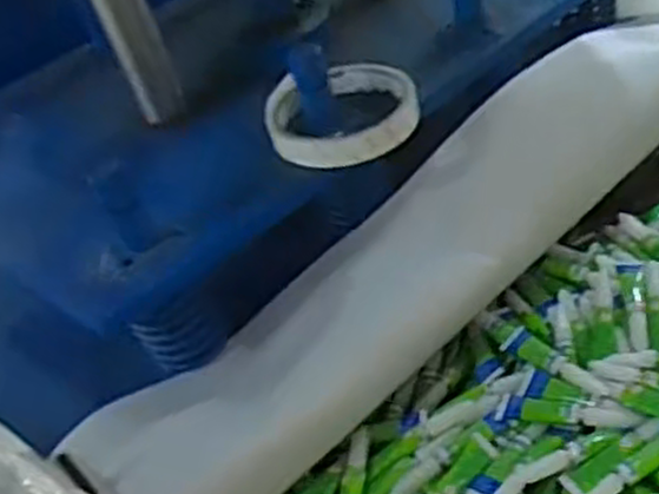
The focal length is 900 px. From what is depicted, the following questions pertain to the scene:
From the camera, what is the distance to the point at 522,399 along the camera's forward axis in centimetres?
51.5

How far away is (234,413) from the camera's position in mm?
507

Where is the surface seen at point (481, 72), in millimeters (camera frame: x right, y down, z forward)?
(103, -113, 604)

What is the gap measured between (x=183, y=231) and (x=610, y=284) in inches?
10.18

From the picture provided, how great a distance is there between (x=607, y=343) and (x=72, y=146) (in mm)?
355

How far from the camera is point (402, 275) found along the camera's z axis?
556 millimetres

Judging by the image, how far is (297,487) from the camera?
516 mm

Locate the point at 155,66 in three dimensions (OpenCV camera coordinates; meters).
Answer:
(-0.099, -0.106, 0.603)

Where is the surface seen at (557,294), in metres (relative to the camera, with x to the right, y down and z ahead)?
(0.153, 0.031, 0.588)

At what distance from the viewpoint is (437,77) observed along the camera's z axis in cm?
59.9

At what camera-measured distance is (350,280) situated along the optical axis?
551 mm

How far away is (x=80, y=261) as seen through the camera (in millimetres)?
520

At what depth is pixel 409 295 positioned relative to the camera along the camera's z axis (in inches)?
21.79

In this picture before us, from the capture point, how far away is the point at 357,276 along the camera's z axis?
0.55m
